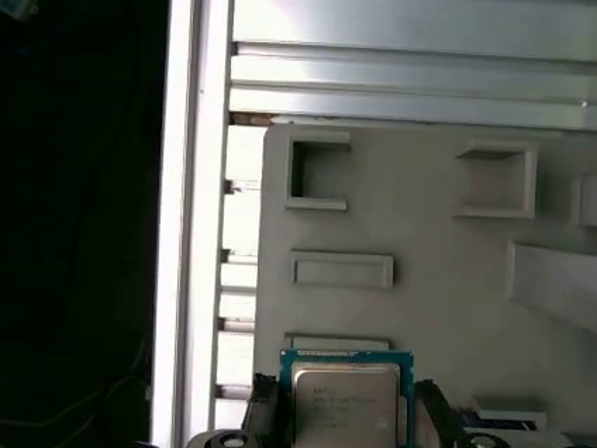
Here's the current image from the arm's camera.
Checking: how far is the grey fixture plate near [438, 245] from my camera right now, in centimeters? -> It's about 31.2 centimeters away.
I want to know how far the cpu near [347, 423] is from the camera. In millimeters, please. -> Approximately 154 millimeters.
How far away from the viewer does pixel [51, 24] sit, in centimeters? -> Pixel [51, 24] sits about 117.6 centimeters away.
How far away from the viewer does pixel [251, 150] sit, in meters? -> 0.324 meters or so.
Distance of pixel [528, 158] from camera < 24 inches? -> yes
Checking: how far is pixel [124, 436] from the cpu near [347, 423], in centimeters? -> It comes to 117.6 centimeters.
